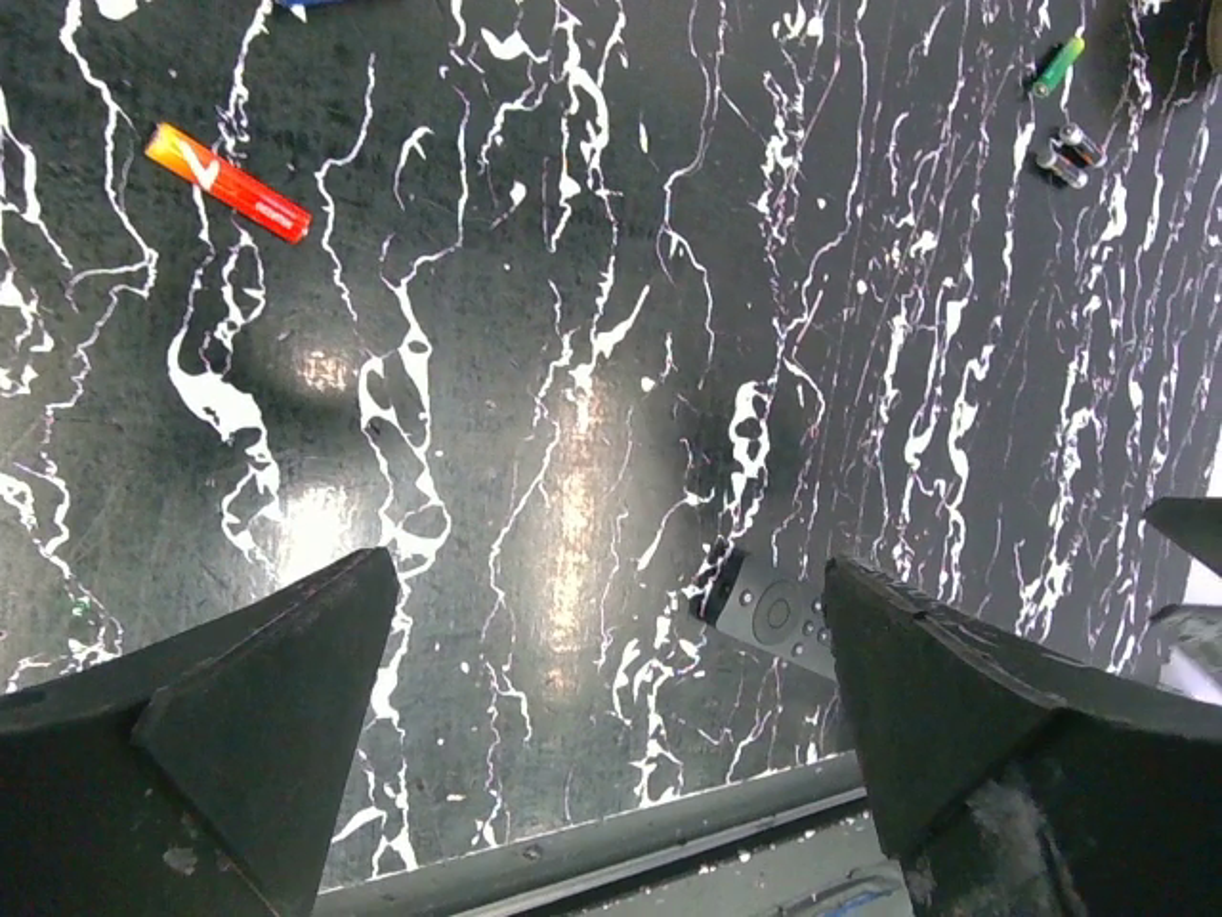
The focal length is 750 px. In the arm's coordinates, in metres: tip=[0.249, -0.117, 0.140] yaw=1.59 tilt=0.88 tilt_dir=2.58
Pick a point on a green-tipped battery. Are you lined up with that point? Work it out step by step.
Green-tipped battery: pixel (1053, 67)
Going straight down, the gripper lands at: (398, 466)
Offset right in the image ≈ 0.374 m
Offset up in the image ≈ 0.200 m
Image right, in the arm's axes = (cos(yaw), sin(yaw)) = (cos(1.59), sin(1.59)) = (-0.019, 1.000)
Image up, in the arm's axes = (-sin(yaw), cos(yaw)) = (-1.000, -0.019)
Move = offset right × image right + offset up × image up = 0.374 × (-0.019, 1.000) + 0.200 × (-1.000, -0.019) = (-0.207, 0.370) m
Target = tip + move = (0.249, -0.117) + (-0.207, 0.370) = (0.042, 0.253) m
Distance to move = √((-0.207)² + 0.370²) = 0.424 m
Lined up (within 0.02 m)? 0.424 ≥ 0.02, so no
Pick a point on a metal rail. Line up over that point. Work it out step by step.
Metal rail: pixel (631, 851)
Going straight down, the gripper lands at: (398, 466)
Offset right in the image ≈ 0.107 m
Offset up in the image ≈ -0.197 m
Image right, in the arm's axes = (cos(yaw), sin(yaw)) = (cos(1.59), sin(1.59)) = (-0.019, 1.000)
Image up, in the arm's axes = (-sin(yaw), cos(yaw)) = (-1.000, -0.019)
Move = offset right × image right + offset up × image up = 0.107 × (-0.019, 1.000) + (-0.197) × (-1.000, -0.019) = (0.195, 0.111) m
Target = tip + move = (0.249, -0.117) + (0.195, 0.111) = (0.444, -0.006) m
Distance to move = √(0.195² + 0.111²) = 0.224 m
Lined up before moving (within 0.02 m)? 0.224 ≥ 0.02, so no
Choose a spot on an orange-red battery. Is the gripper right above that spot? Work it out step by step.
Orange-red battery: pixel (230, 182)
Going straight down, the gripper lands at: (398, 466)
Offset right in the image ≈ -0.048 m
Offset up in the image ≈ 0.087 m
Image right, in the arm's axes = (cos(yaw), sin(yaw)) = (cos(1.59), sin(1.59)) = (-0.019, 1.000)
Image up, in the arm's axes = (-sin(yaw), cos(yaw)) = (-1.000, -0.019)
Move = offset right × image right + offset up × image up = -0.048 × (-0.019, 1.000) + 0.087 × (-1.000, -0.019) = (-0.086, -0.050) m
Target = tip + move = (0.249, -0.117) + (-0.086, -0.050) = (0.163, -0.167) m
Distance to move = √((-0.086)² + (-0.050)²) = 0.099 m
Lined up (within 0.02 m)? 0.099 ≥ 0.02, so no
